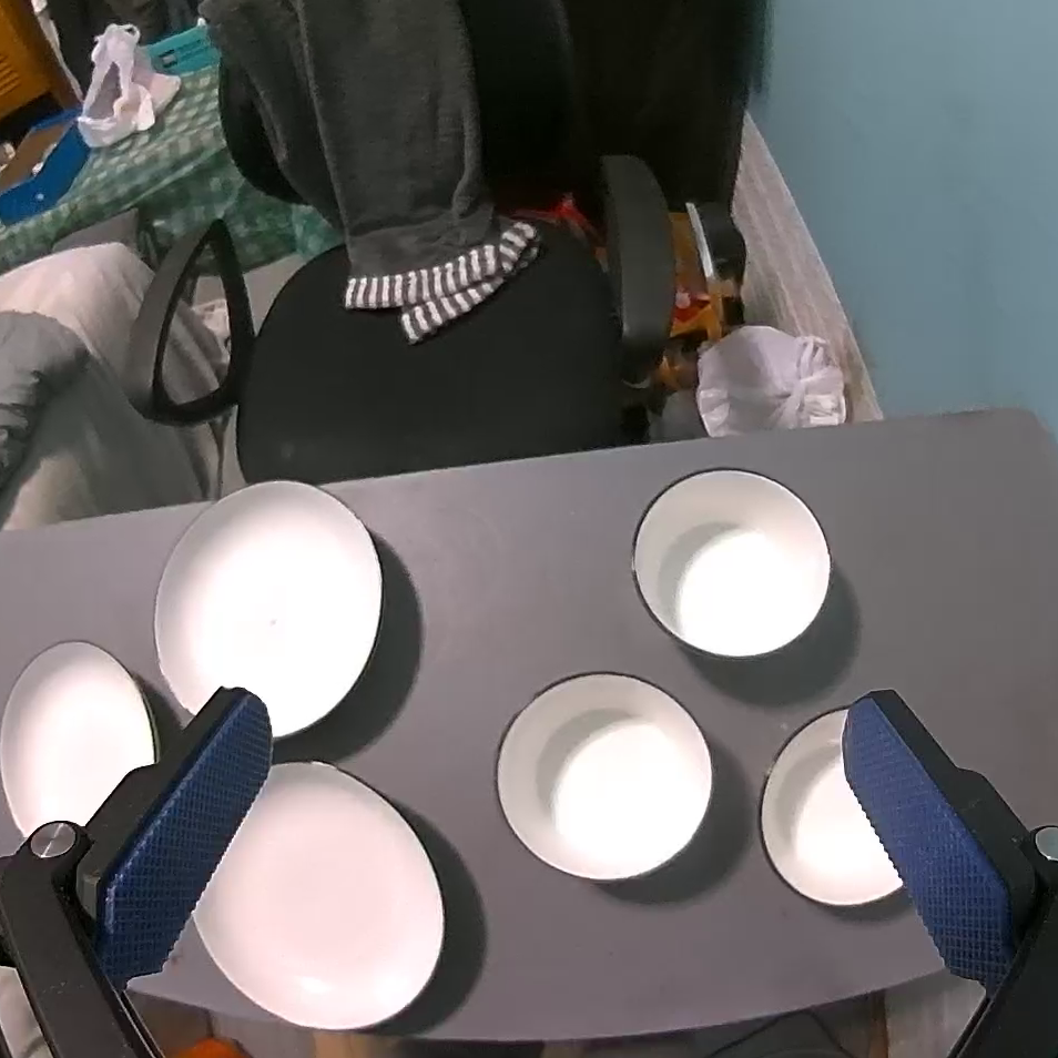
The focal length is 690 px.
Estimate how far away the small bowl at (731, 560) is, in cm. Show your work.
Real size ≈ 10.7 cm
Edge pixels: (666, 629), (797, 497)
Apparent size = √((797 − 666)² + (629 − 497)²) = 186 px
Distance = focal length × real size ÷ apparent size = 690 × 10.7 ÷ 186 = 39.7 cm
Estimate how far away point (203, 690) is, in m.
0.397
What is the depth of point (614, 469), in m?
0.452
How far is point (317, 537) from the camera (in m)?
0.432
